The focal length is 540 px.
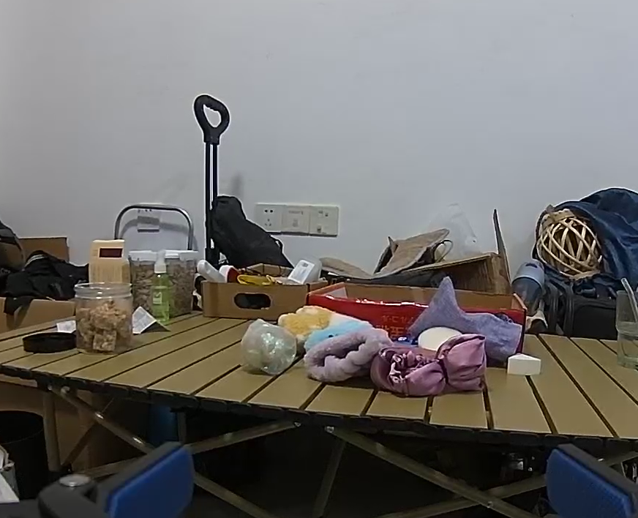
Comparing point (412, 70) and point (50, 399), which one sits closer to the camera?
point (50, 399)

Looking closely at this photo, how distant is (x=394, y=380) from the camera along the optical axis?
55.5 cm

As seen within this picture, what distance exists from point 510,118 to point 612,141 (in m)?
0.317

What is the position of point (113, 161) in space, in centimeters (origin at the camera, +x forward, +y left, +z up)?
(178.0, 71.3, 34.8)

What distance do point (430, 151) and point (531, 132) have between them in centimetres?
30.3

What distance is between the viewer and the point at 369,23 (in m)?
1.574

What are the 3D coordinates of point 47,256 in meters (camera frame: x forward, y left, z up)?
(1.375, 0.750, 0.024)

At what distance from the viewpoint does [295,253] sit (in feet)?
5.421

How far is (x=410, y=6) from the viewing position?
1.544m

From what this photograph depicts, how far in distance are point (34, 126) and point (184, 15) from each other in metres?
0.708

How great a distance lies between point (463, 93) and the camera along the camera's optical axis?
1.518 m

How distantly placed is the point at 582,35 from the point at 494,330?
1222mm

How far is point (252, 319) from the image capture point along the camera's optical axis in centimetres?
103.0

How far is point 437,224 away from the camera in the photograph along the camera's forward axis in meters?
1.545

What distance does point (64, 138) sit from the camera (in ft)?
5.976

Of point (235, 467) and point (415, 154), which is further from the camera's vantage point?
point (415, 154)

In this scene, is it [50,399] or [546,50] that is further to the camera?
[546,50]
